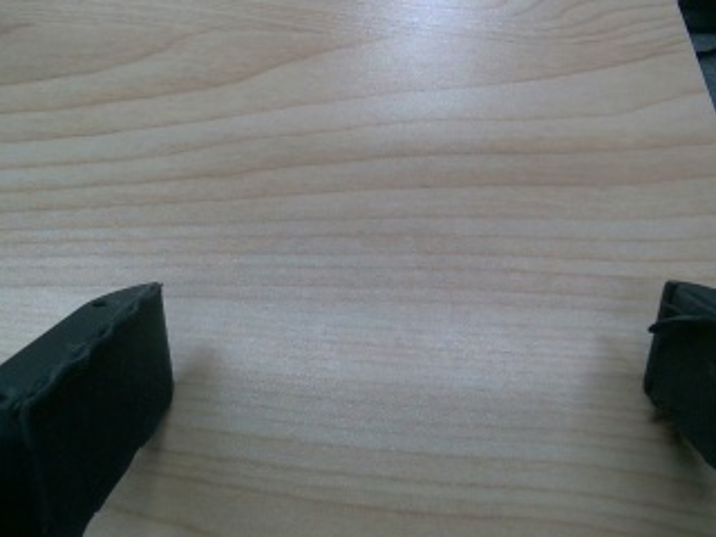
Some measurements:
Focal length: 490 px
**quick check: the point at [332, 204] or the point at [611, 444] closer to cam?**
point at [611, 444]

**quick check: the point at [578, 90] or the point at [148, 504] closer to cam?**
point at [148, 504]

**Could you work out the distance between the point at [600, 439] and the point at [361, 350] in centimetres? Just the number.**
5.0

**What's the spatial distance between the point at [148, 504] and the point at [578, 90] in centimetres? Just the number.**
14.3

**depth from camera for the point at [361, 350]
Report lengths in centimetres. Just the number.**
10.2

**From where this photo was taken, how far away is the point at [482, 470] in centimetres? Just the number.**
9.1

